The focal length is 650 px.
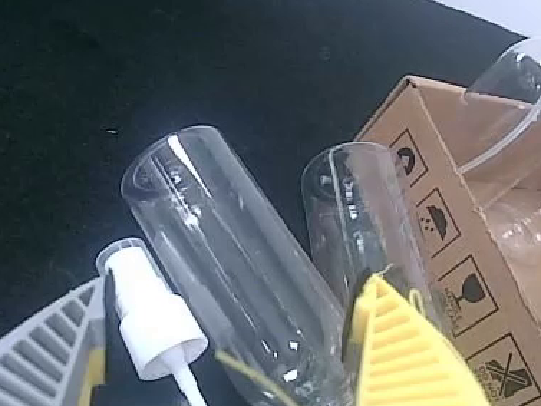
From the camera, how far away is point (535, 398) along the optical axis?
22.9cm

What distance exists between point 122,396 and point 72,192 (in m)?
0.074

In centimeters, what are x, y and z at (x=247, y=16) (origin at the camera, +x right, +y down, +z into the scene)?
(-1.2, -9.8, 34.5)

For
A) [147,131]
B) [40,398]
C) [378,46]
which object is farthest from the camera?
[378,46]

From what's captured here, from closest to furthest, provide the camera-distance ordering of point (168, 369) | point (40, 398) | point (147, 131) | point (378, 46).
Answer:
point (40, 398) < point (168, 369) < point (147, 131) < point (378, 46)

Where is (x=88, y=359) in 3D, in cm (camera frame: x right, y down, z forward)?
(-3.2, 2.7, 11.1)

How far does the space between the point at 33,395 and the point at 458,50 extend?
0.396 m

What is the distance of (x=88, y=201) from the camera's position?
0.736 feet

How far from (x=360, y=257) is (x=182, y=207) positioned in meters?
0.070

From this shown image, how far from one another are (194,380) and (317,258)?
7.3 centimetres

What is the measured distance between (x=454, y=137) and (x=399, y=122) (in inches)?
1.02

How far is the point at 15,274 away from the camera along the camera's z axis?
194mm

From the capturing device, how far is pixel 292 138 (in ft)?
0.989

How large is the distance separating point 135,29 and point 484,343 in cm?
19.5

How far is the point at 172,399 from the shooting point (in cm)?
19.7

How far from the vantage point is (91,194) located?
0.227 m

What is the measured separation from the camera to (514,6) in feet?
3.544

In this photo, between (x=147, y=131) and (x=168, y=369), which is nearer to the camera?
(x=168, y=369)

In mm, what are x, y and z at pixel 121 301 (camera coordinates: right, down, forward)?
(-45, 30, 194)

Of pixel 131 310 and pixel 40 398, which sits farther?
pixel 131 310

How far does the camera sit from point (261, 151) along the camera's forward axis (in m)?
0.286

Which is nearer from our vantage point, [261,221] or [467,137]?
[261,221]

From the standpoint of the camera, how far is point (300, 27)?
1.192 feet
